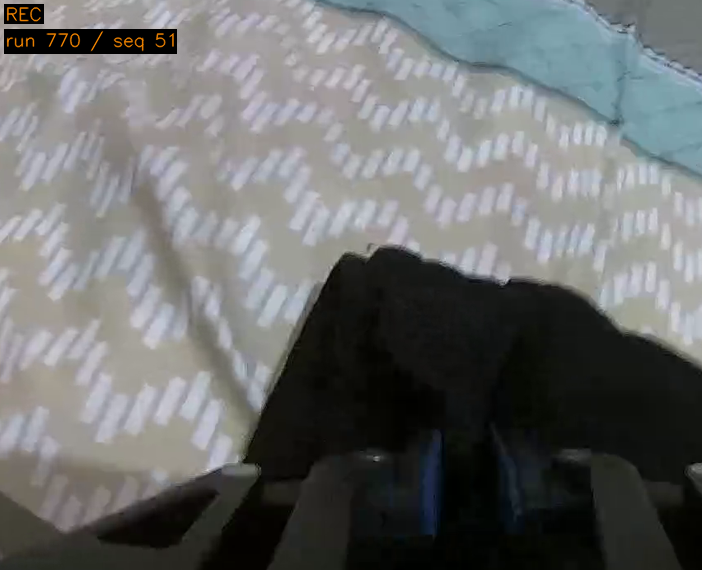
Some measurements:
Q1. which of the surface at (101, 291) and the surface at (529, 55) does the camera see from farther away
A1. surface at (529, 55)

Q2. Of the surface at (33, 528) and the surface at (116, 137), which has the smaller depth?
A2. surface at (33, 528)

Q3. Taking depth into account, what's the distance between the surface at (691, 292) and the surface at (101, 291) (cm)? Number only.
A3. 23.0

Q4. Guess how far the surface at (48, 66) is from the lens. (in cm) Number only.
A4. 23.0

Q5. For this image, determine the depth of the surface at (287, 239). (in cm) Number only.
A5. 20.7

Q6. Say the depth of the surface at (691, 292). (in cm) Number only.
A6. 23.4

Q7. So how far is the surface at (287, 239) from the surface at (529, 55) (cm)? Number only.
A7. 16.6

